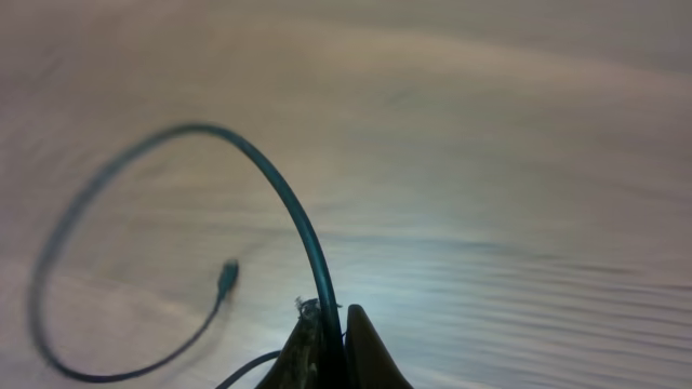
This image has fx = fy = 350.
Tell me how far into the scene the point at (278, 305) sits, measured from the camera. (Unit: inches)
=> 11.6
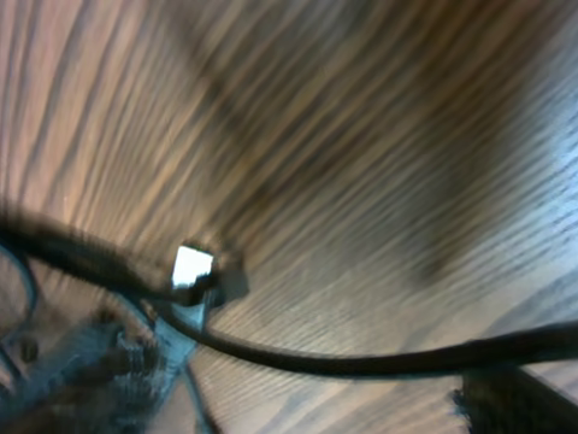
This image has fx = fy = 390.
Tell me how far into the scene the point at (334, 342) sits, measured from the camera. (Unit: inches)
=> 5.5
